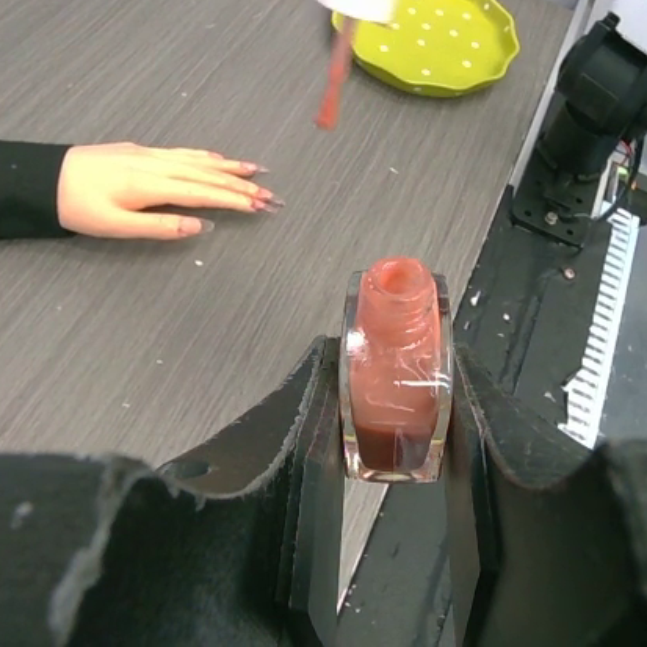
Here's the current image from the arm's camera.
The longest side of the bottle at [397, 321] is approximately 4 cm.
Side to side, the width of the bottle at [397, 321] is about 2 cm.
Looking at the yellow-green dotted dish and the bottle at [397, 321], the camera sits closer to the bottle.
